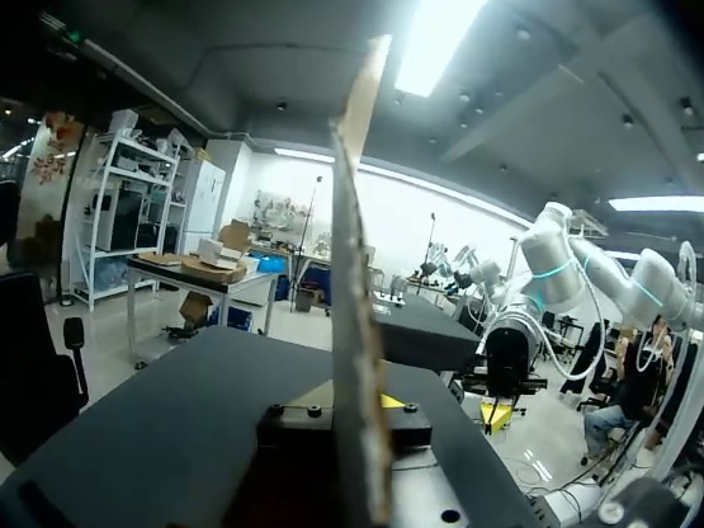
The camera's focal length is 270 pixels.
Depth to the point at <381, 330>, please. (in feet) 3.8 ft.
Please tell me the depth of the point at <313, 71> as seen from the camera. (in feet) 9.2 ft.
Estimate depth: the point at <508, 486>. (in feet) 0.9 ft.
